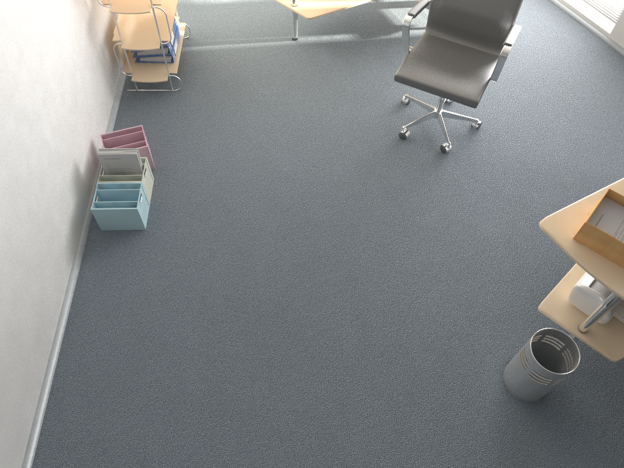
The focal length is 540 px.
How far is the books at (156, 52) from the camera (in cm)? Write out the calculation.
Edges: (137, 61), (179, 29)
True size ≈ 35.5 cm
Size in pixels = √((179 - 137)² + (61 - 29)²) = 53 px
Depth = focal length · true size / size in pixels = 540 · 35.5 / 53 = 361.7 cm
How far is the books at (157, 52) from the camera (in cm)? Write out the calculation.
Edges: (135, 61), (179, 32)
True size ≈ 36.0 cm
Size in pixels = √((179 - 135)² + (61 - 32)²) = 53 px
Depth = focal length · true size / size in pixels = 540 · 36.0 / 53 = 366.8 cm
